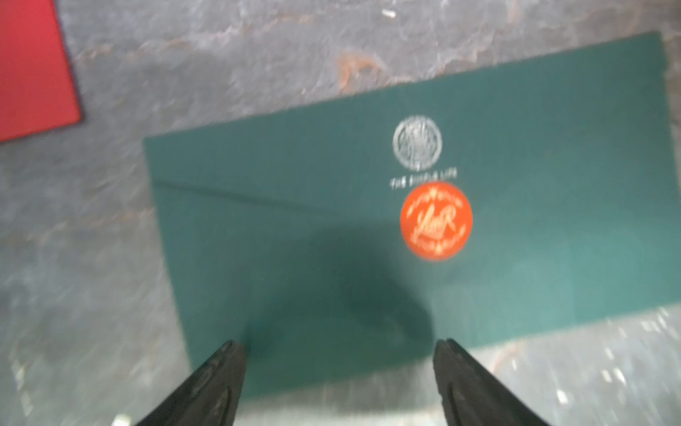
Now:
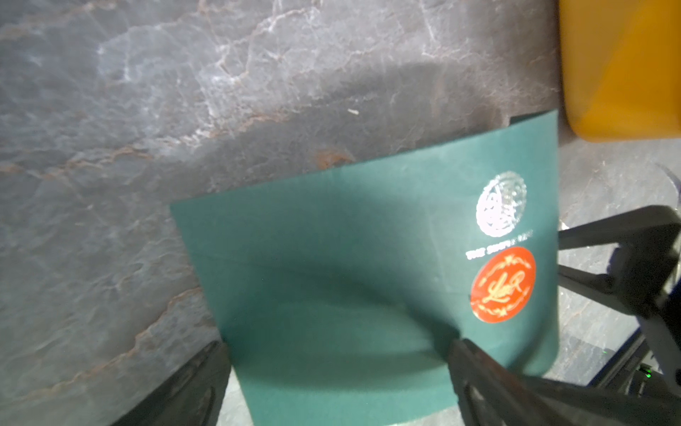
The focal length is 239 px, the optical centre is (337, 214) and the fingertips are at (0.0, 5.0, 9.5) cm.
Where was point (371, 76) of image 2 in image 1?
out of view
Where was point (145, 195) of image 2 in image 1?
[182, 79]
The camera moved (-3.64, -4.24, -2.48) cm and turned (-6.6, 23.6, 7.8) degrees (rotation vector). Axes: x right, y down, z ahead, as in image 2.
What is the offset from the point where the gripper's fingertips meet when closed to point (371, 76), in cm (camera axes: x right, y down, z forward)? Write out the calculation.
Match in image 1: out of view, so can't triangulate
Depth ≈ 11.3 cm
Right of the camera ≈ 1.6 cm
Down from the camera ≈ -6.2 cm
From the fingertips = (right, down, depth) - fingertips = (1.6, -6.2, 11.3) - (0.0, 5.0, 9.5) = (1.6, -11.2, 1.8) cm
Between the fingers? no
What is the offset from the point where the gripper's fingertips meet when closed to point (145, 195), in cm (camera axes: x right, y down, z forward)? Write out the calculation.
Match in image 1: (182, 79)
Lens distortion: small
Without the rotation = (182, 79) rotated by (6.6, -23.6, -7.8) degrees = (-99, -9)
Disparity in x = -99 - 145 = -244 px
Pixels from centre = -99 - 337 = -436 px
Depth = (focal length · move right - pixels from centre · move ahead) / disparity = (239 · (-3.64) - (-436) · (-2.48)) / (-244) = (-869.96 - 1081.28) / (-244) = -1951.24 / (-244) = 8.0 cm
Right of the camera = (x - centre x) · depth / focal length = (145 - 337) · 8.0 / 239 = -6.4 cm
Down from the camera = (y - centre y) · depth / focal length = (195 - 214) · 8.0 / 239 = -0.6 cm
From the fingertips = (right, down, depth) - fingertips = (-6.4, -0.6, 8.0) - (0.0, 5.0, 9.5) = (-6.4, -5.6, -1.5) cm
Between the fingers? no
